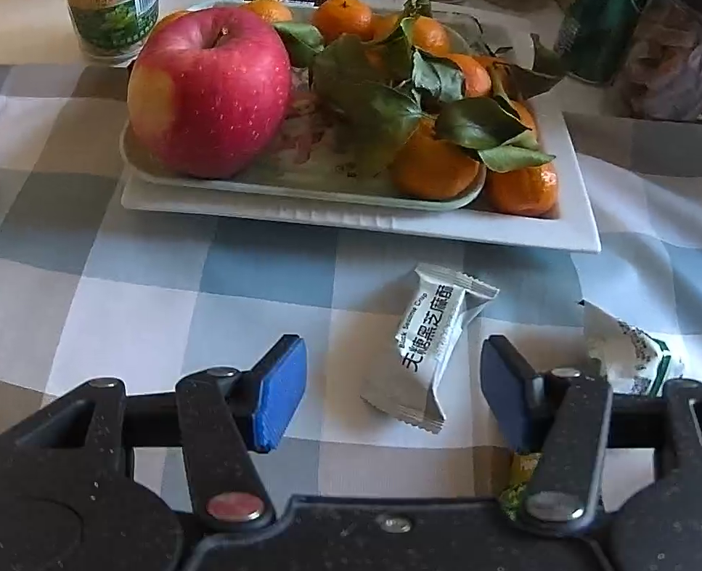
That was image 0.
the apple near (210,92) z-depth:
19.8 cm.
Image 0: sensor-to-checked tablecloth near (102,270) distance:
24.9 cm.
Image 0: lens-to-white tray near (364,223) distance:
25.1 cm.
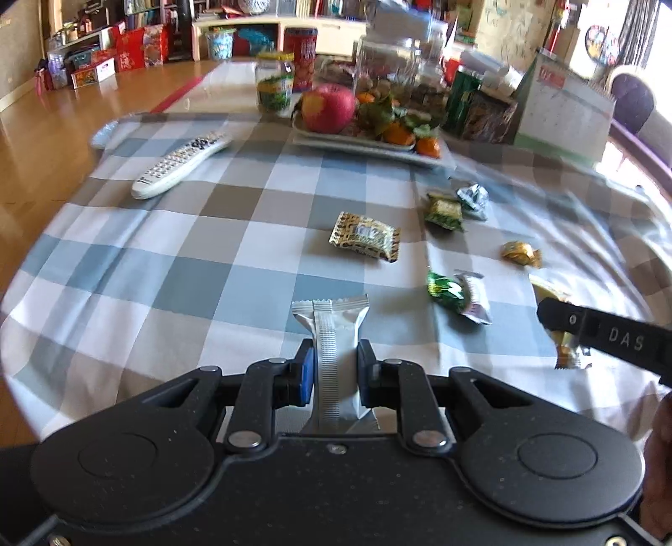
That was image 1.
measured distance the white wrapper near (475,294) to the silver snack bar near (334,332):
19.5 cm.
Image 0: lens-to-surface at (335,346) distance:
24.1 cm.
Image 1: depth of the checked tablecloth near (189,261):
28.5 cm.
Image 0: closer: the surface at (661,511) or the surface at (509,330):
The surface at (661,511).
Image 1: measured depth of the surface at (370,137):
43.3 cm.
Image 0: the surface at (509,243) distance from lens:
25.5 cm.
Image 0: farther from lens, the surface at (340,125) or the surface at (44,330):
The surface at (340,125).
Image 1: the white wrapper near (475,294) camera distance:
28.1 cm.
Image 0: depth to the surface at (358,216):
25.2 cm.
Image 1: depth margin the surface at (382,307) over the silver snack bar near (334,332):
14.0 cm.
